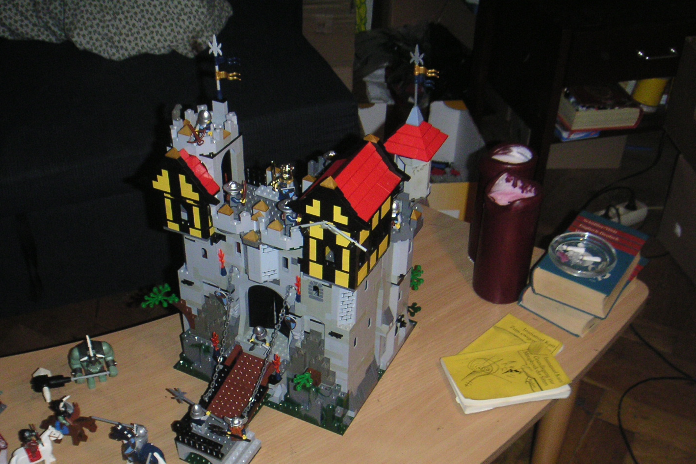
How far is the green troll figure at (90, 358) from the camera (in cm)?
114.0
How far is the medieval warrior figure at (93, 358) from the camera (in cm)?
114.0
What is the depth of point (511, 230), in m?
1.206
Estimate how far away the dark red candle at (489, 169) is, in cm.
131.2
